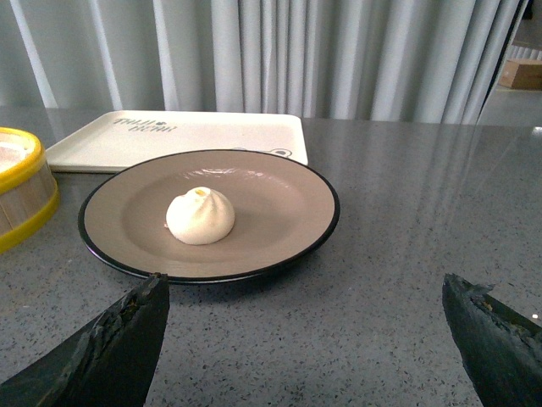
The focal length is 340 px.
Prompt: Looking from the camera, how much further away is the point at (514, 23) than the point at (304, 387)?
Response: 39.6 centimeters

Prompt: Estimate the distance from the camera to the point at (330, 101).
Response: 72.7 centimeters

Prompt: What is the depth value of the point at (161, 325)?
Response: 9.3 centimeters

Prompt: Check: the point at (300, 112) nearer than 40 centimeters to camera? (yes/no)
Response: no

Prompt: For this image, determine the depth of the point at (55, 305).
Response: 25.7 centimeters

Prompt: In this photo, does the point at (224, 252) lie less than 58 centimeters from the point the shot was taken from? (yes/no)
Response: yes

